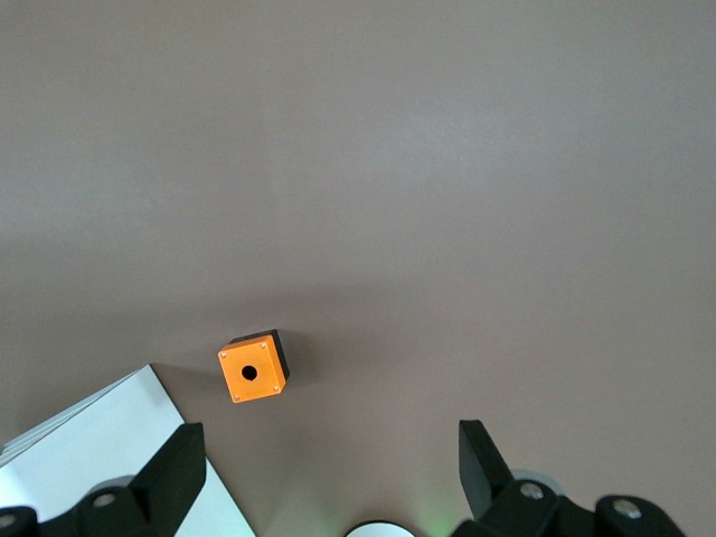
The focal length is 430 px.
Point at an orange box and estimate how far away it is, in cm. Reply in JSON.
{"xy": [252, 360], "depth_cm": 59.5}
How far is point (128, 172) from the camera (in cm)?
62.7
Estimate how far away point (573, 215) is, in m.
0.603
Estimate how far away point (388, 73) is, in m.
0.587
